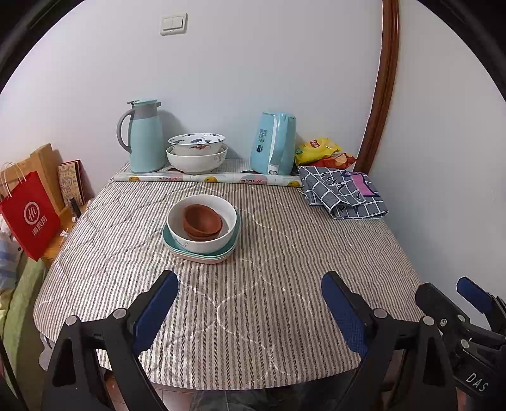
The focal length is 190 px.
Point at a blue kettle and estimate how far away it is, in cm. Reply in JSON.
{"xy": [275, 142], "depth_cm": 49.2}
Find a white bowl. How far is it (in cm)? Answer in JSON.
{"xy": [203, 246], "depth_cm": 30.0}
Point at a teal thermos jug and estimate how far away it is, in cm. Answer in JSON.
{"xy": [145, 136], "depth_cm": 49.6}
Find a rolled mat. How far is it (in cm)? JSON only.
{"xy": [205, 179], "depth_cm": 54.3}
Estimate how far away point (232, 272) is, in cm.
33.5
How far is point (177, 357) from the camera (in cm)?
21.0
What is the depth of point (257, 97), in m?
0.58
